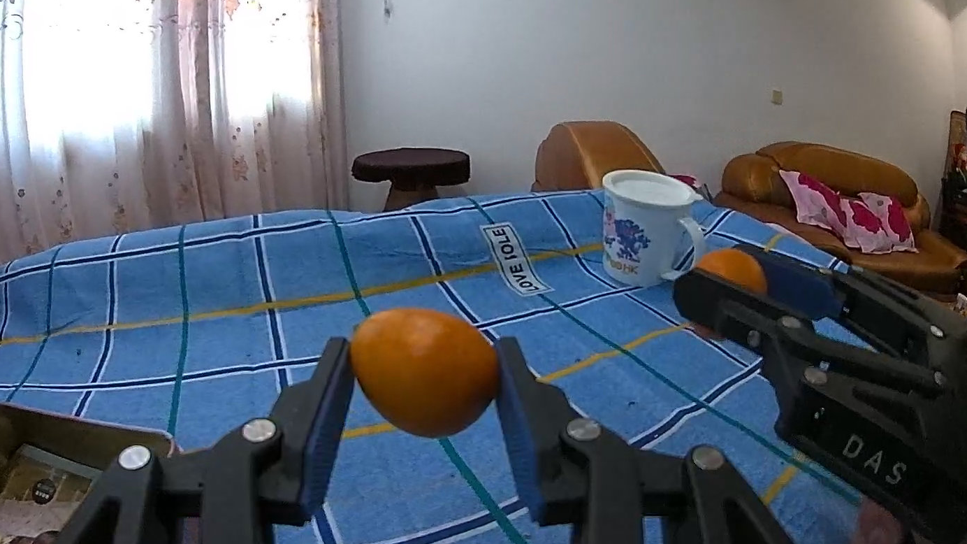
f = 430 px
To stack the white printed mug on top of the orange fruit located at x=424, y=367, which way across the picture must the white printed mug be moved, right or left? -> left
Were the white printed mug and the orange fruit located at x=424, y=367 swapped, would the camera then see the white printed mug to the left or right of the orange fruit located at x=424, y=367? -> left
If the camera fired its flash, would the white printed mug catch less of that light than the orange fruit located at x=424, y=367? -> yes
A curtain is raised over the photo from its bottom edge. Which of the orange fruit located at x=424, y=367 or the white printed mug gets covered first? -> the orange fruit
